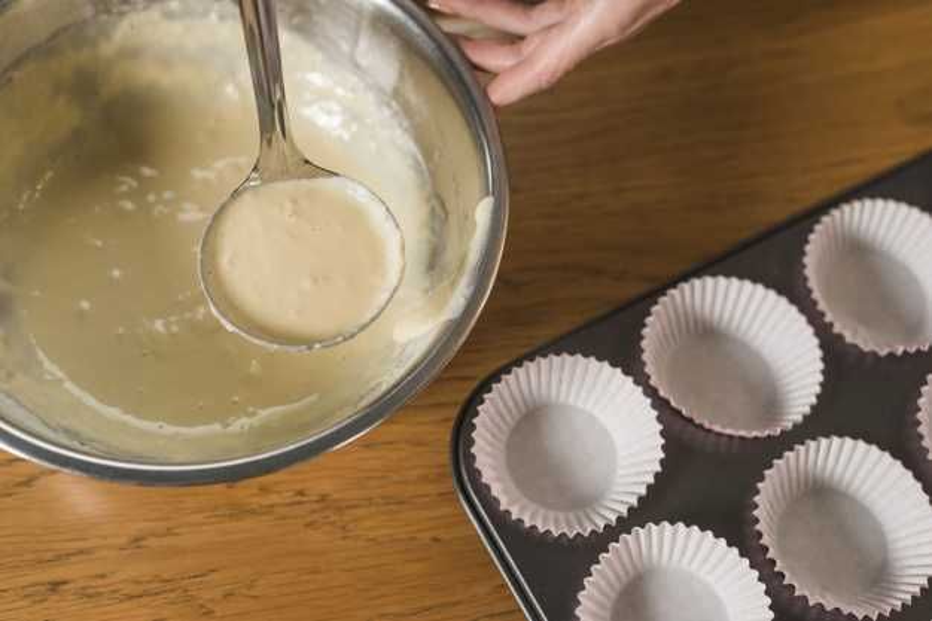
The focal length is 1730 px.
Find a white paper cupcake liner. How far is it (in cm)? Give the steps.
Position in the image: (566, 444)
Opposite edges: (475, 429), (660, 459)
Size in pixels = √((660 - 475)² + (459 - 429)²) = 187 px
True size ≈ 7.0 cm
Depth = focal length · true size / size in pixels = 1730 · 7.0 / 187 = 64.8 cm
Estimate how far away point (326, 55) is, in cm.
68.2
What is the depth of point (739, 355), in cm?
68.0
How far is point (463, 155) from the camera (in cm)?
64.7
